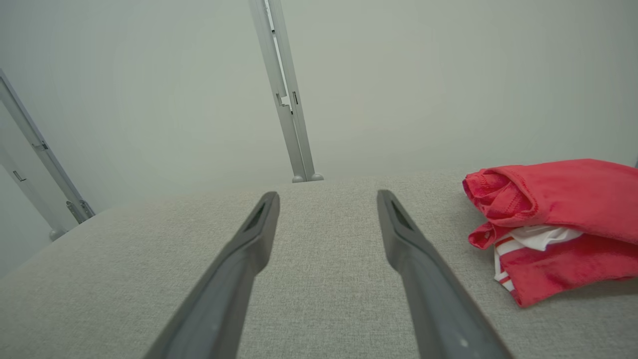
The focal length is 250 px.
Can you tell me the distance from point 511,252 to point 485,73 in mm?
564

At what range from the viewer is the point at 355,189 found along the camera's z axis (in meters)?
0.415

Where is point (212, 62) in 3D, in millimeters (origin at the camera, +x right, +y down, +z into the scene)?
(-302, -329, 691)

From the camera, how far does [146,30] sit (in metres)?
0.675

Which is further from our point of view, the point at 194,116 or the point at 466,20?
the point at 194,116

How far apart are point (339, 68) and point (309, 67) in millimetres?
82

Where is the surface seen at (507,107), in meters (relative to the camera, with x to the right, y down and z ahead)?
(0.490, -0.183, 0.627)

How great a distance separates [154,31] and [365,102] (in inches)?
24.73

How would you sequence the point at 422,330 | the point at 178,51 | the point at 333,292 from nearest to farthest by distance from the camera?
the point at 422,330 → the point at 333,292 → the point at 178,51

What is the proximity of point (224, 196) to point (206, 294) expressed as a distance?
1.474 ft

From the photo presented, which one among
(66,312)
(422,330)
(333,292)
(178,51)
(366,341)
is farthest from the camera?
(178,51)

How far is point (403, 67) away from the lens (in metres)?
0.622

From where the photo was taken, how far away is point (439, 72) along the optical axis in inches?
24.20

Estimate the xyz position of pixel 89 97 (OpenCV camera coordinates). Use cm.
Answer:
(-77.4, -27.3, 80.0)

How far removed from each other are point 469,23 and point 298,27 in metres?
0.409

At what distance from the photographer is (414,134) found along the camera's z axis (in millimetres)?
694

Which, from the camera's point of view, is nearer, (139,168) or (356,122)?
(356,122)

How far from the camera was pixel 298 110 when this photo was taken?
2.346 ft

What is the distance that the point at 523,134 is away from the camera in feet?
2.130

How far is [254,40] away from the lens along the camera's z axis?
2.128ft

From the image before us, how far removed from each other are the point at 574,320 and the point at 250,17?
78.4 cm

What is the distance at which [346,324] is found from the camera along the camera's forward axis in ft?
0.688

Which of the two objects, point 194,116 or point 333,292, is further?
point 194,116
